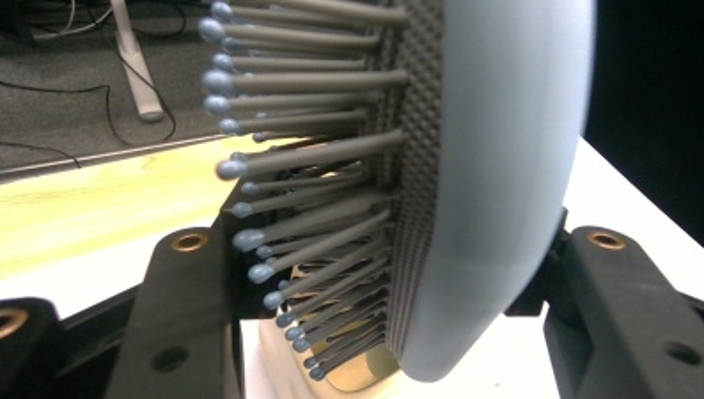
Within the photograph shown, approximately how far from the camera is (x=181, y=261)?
74 millimetres

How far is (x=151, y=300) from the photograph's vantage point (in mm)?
64

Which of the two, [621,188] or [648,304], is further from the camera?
[621,188]

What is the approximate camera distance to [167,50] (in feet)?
4.856

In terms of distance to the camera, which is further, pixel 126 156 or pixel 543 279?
pixel 126 156

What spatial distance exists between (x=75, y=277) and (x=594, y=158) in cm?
51.7

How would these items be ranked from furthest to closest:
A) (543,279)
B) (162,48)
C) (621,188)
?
(162,48), (621,188), (543,279)

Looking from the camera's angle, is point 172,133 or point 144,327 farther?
point 172,133

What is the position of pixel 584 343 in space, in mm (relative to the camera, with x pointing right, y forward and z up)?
(44, 72, -27)

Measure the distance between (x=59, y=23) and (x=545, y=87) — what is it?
1.843 meters

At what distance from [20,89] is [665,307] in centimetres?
162.9

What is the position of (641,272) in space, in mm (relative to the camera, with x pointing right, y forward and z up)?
(52, 68, -13)

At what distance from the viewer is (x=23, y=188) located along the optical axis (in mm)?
307

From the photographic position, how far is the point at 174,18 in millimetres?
1620

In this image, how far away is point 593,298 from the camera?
6.5 cm

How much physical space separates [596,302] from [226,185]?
1.051 ft

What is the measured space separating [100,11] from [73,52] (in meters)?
0.240

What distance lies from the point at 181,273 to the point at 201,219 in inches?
10.45

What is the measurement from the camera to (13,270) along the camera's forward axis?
0.875 ft

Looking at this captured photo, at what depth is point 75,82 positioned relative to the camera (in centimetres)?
127.8

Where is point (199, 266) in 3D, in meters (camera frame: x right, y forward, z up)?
(-0.029, 0.072, -0.013)

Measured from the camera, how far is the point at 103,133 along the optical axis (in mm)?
1175

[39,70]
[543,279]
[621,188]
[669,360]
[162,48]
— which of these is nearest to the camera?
[669,360]
